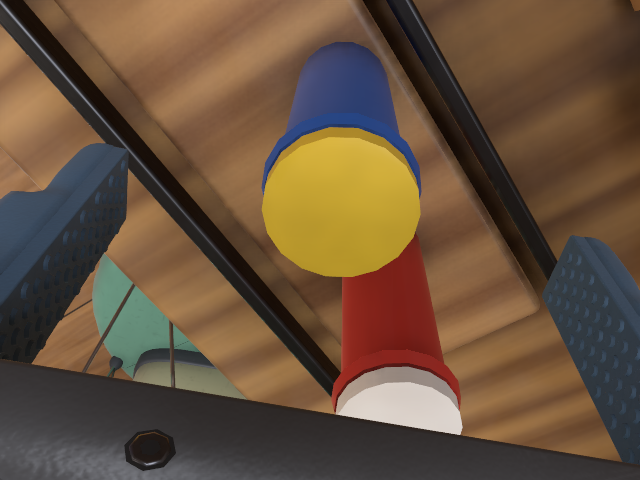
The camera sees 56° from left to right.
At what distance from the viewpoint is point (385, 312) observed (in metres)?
0.254

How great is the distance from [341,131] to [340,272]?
0.150 ft

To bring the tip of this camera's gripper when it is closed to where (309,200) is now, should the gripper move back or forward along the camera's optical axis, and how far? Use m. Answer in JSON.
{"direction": "forward", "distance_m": 0.025}

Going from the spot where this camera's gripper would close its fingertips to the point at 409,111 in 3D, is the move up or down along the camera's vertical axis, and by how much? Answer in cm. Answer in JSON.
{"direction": "up", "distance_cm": 6.0}

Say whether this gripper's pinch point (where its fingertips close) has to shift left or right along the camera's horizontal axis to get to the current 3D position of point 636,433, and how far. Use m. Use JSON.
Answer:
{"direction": "right", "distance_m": 0.052}

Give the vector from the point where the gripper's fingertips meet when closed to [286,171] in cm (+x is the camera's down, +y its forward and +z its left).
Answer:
(-1.6, 2.1, 1.7)

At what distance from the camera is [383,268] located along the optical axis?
0.283 m

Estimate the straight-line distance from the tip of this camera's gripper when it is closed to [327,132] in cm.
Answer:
3.4

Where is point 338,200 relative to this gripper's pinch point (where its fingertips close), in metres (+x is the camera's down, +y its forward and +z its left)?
(-0.008, 0.025, 0.001)

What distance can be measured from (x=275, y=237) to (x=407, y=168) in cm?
4.6

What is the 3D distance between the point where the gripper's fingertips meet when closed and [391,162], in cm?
3.0

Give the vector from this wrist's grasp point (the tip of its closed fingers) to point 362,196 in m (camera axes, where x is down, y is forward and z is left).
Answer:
(-0.009, 0.024, -0.006)

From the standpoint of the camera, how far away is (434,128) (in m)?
0.304

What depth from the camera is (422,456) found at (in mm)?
64

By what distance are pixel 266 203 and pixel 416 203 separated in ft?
0.147

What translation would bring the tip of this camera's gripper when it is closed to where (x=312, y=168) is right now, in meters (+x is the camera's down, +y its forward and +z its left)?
(-0.017, 0.020, 0.009)

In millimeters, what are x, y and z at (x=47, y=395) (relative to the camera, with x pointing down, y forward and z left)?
(16, 61, 28)

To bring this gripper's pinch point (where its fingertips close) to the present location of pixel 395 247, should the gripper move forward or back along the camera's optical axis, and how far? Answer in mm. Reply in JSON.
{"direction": "forward", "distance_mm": 33}

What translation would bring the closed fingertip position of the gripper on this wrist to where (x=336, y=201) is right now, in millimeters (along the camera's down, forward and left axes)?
(-8, 25, 2)

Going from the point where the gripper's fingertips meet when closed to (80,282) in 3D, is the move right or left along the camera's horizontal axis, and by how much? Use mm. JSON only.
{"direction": "left", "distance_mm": 57}
